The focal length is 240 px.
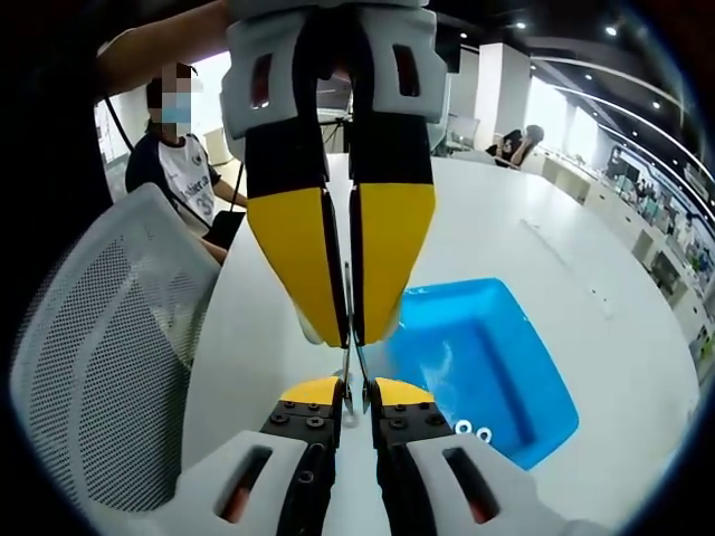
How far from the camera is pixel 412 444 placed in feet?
0.181

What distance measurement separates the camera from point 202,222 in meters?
0.665

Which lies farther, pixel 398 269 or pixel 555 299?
pixel 555 299

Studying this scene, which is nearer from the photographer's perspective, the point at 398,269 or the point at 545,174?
the point at 398,269

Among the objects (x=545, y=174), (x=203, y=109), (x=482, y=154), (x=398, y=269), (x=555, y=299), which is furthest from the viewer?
(x=203, y=109)

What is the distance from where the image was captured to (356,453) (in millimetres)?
138

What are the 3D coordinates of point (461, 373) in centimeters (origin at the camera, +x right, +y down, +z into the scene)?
(9.2, 9.1, 18.6)

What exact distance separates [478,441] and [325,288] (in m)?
0.066

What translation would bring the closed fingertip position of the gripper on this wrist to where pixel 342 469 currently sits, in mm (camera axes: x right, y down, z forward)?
(-17, 81, 2)

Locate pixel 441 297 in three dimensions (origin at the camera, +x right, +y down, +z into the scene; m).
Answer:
(0.073, 0.022, 0.200)

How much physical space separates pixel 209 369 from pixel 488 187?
2.336 ft

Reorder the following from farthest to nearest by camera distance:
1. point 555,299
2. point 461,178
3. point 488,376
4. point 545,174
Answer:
point 545,174 → point 461,178 → point 555,299 → point 488,376

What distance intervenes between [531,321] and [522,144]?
2177mm

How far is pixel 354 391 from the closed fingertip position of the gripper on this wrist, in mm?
63

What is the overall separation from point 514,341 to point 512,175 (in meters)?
0.816

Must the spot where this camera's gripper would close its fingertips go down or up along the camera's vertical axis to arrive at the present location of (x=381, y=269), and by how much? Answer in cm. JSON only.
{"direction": "up", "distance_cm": 6.3}

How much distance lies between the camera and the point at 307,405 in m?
0.078

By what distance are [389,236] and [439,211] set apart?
0.399 meters

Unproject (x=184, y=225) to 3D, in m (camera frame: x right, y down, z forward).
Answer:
(-0.222, -0.061, 0.236)

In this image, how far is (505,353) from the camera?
188mm

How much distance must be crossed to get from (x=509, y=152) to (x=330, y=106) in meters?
1.799

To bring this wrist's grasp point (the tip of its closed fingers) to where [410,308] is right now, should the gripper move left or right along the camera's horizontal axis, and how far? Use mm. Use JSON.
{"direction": "right", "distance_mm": 40}

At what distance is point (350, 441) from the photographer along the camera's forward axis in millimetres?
145

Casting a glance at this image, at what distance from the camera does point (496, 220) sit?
0.411 meters

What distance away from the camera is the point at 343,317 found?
6.9 centimetres

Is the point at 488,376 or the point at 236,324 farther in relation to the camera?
the point at 236,324

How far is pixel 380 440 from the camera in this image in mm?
63
